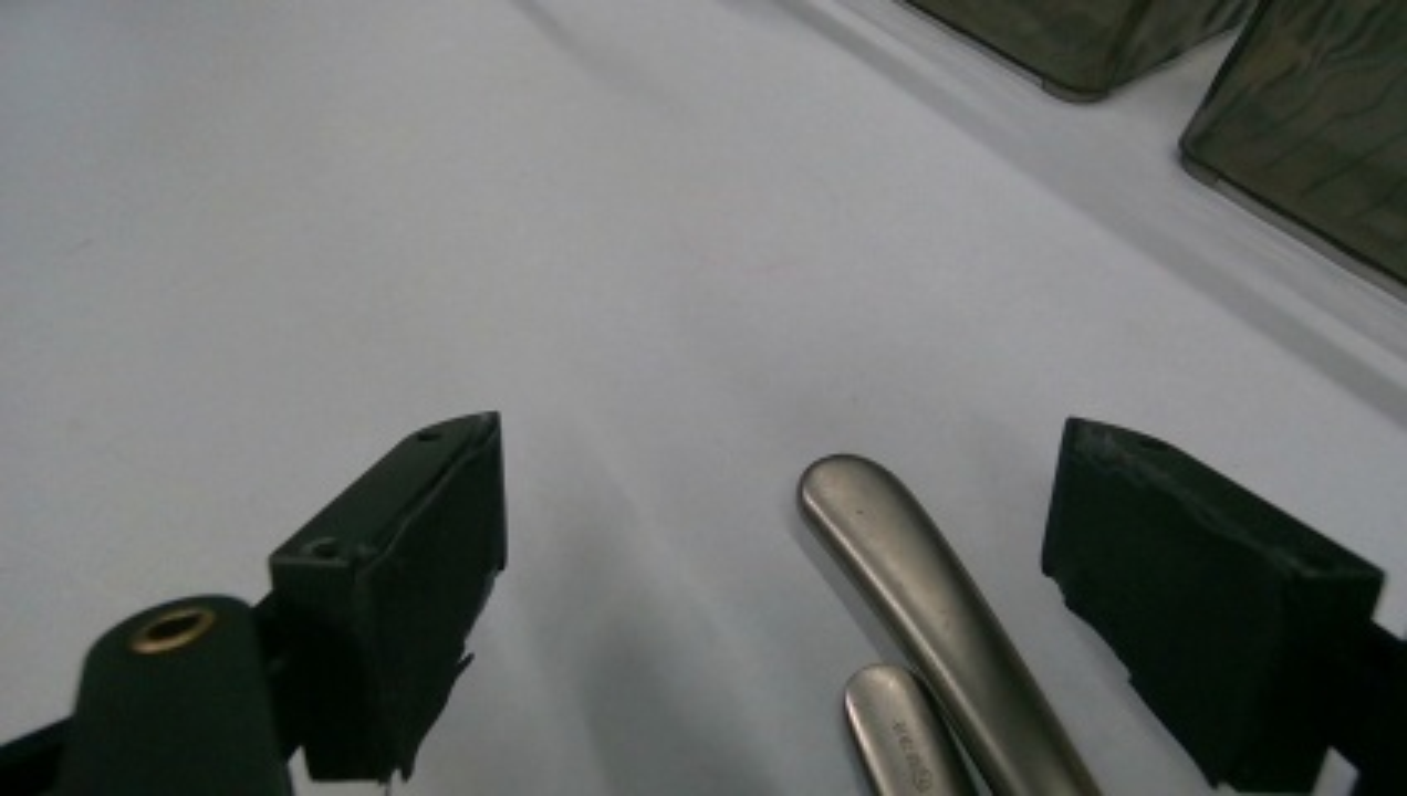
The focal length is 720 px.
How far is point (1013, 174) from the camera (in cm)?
17.4
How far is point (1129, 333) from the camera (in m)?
0.145
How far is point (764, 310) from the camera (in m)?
0.153
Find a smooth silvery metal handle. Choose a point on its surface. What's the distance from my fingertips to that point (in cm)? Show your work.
Where the fingertips would meet: at (760, 440), depth: about 11.2 cm
Smooth silvery metal handle: at (867, 519), depth: about 12.0 cm
Ahead = object depth - fingertip depth = 12.0 - 11.2 = 0.8 cm
Right of the fingertips: about 1.9 cm
Down from the fingertips: about 1.4 cm
Straight-line distance = sqrt(ahead^2 + right^2 + down^2) = sqrt(0.8^2 + 1.9^2 + 1.4^2) = 2.5 cm
